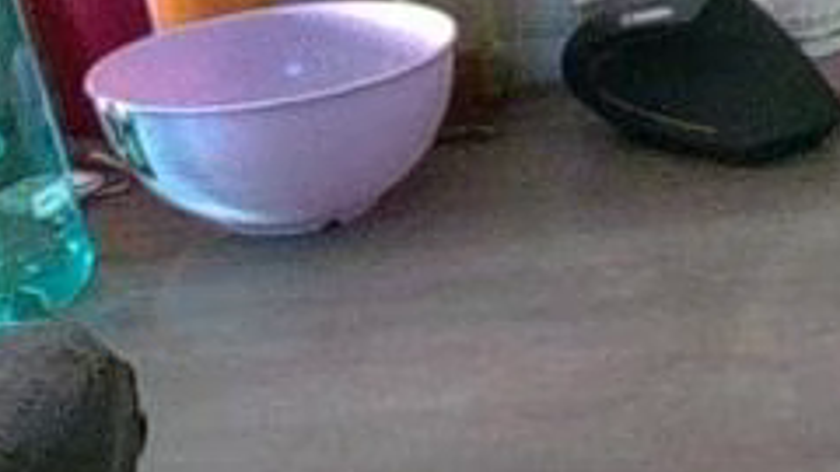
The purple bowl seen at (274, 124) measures 12 cm across.
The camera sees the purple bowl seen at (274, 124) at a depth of 47 cm.
